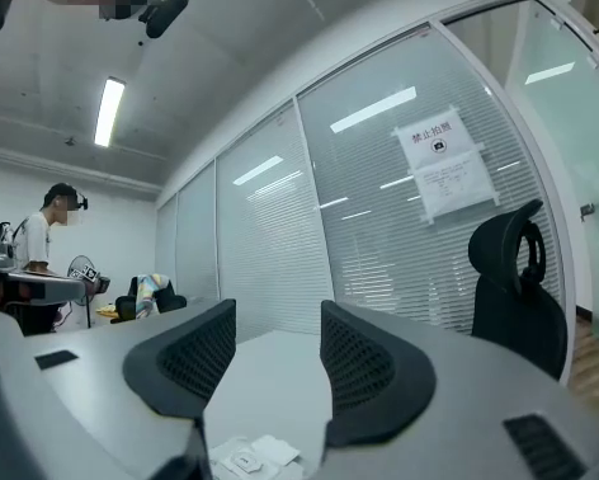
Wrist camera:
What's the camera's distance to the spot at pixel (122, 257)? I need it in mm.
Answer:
2599 mm
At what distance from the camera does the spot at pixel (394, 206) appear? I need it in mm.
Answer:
869 mm
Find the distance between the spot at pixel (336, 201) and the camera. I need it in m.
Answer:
1.041 m
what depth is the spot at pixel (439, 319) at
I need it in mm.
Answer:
737 mm
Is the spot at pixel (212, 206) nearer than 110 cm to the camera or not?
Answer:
no
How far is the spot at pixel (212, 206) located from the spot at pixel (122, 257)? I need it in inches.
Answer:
95.9 in
